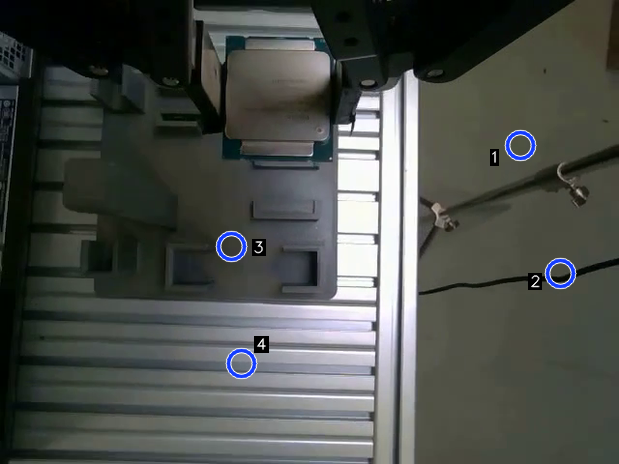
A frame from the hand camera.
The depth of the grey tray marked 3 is 34.4cm.
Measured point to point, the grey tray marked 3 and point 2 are 120.4cm apart.
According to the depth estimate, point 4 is 34.2cm from the camera.
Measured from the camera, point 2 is 118.1cm away.
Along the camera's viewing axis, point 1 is 121.8cm out.
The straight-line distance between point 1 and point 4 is 121.1cm.
